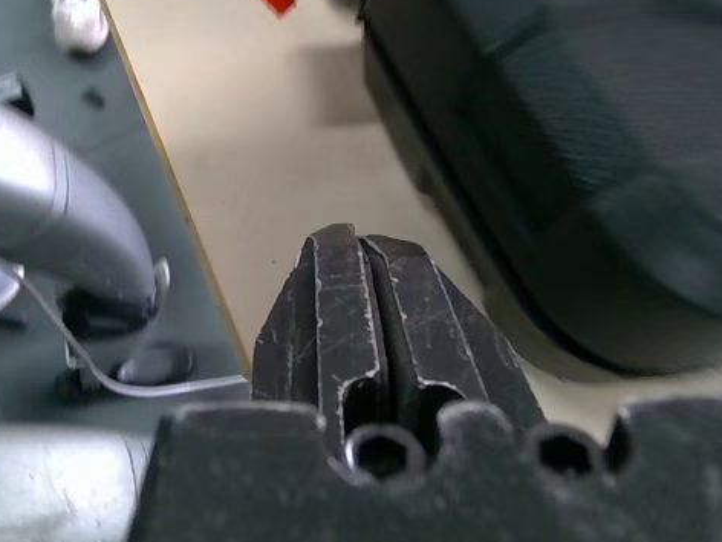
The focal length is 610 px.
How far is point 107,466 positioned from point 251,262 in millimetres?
232

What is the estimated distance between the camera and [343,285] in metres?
0.07

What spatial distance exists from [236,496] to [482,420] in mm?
23

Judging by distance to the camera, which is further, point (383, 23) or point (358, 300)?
point (383, 23)

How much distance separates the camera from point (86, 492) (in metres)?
0.31

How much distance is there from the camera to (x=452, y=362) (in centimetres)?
6.6

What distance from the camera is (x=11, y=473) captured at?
284 mm

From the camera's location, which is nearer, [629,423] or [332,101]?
[629,423]

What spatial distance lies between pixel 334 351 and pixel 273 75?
138mm

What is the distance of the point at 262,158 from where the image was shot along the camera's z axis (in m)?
0.17

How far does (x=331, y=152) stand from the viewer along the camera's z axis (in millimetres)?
175

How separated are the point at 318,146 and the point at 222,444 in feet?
0.44

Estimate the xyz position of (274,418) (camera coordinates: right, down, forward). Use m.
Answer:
(-0.008, 0.013, 0.055)

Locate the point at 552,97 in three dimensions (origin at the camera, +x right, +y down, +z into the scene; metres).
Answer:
(0.037, -0.034, 0.119)

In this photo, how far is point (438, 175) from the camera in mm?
161

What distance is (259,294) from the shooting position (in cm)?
15.8

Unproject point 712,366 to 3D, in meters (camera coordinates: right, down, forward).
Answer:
(0.082, 0.022, 0.150)

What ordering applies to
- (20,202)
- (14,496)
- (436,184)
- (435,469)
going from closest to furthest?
(435,469), (436,184), (14,496), (20,202)

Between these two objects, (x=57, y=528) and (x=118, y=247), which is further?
(x=118, y=247)

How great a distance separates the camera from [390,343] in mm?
69

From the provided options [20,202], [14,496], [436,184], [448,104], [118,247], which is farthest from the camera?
[118,247]

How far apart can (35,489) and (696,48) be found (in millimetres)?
317

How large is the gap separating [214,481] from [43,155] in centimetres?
42.0
